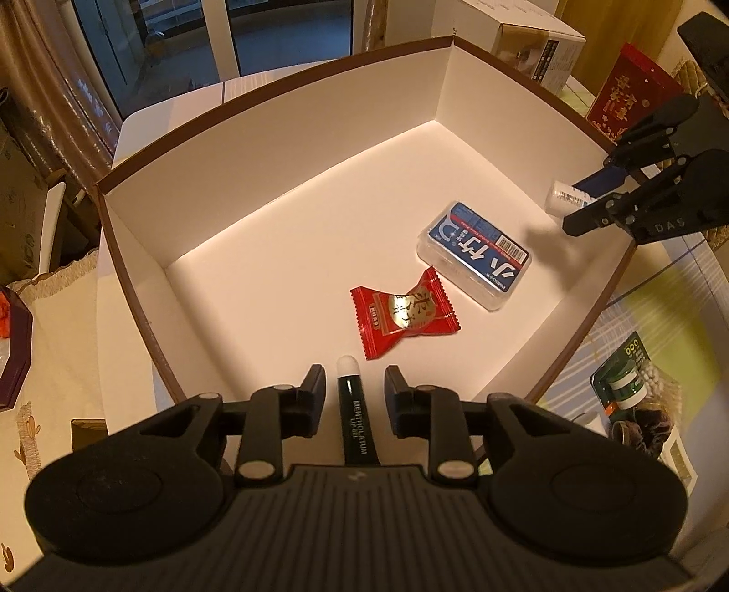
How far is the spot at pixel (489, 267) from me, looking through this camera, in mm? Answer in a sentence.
The photo places the spot at pixel (489, 267) at a depth of 245 mm.
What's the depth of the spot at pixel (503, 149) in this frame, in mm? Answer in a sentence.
Along the camera's viewing axis, the spot at pixel (503, 149) is 310 mm out.
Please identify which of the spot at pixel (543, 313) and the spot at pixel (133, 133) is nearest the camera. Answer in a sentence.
Weighing the spot at pixel (543, 313) against the spot at pixel (133, 133) for camera distance, the nearer is the spot at pixel (543, 313).
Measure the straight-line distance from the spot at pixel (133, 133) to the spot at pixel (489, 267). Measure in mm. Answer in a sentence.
The Euclidean distance from the spot at pixel (133, 133) to the spot at pixel (489, 267) measures 457 mm.
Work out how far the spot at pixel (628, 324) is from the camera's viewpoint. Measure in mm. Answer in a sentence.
From the lens, the spot at pixel (628, 324) is about 263 mm away.
